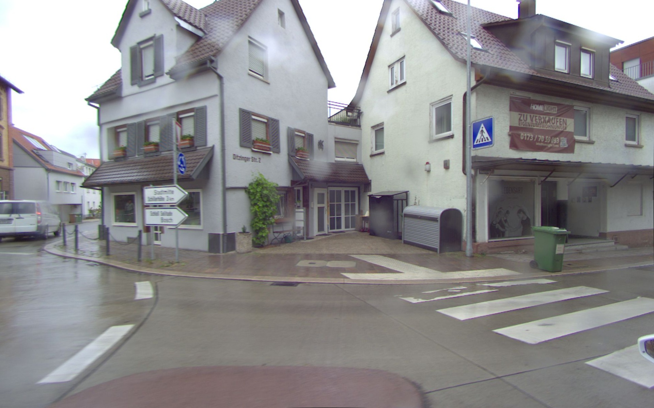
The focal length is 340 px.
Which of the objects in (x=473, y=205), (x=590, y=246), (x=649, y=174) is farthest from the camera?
(x=649, y=174)

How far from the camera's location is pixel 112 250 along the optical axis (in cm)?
1333

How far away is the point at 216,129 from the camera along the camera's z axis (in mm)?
10180

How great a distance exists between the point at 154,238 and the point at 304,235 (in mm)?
5794

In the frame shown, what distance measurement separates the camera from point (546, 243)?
27.7ft

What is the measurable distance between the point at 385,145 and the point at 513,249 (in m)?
6.59

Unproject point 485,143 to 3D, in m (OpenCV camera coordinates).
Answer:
(4.37, -1.70, 9.41)

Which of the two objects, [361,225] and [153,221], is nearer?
[153,221]

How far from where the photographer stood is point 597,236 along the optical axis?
43.8 feet

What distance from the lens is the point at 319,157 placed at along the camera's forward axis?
15.4 meters

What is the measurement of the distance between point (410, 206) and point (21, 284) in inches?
651

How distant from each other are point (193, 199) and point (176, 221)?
225 centimetres

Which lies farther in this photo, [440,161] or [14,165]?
[14,165]

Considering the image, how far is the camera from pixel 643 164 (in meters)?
12.1

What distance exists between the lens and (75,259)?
388 inches

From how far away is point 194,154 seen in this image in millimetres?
10545

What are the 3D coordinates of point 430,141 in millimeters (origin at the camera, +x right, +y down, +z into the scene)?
(3655, -2260, 12190)

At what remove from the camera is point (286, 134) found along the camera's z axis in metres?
13.2

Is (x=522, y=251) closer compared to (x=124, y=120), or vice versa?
(x=522, y=251)

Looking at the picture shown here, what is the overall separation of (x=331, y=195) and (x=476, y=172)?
30.3 ft

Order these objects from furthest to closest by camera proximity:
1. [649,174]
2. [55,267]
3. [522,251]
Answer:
[649,174] → [522,251] → [55,267]

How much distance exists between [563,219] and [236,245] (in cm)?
1153

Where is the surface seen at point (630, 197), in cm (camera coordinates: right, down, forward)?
(1269, -38, 1414)
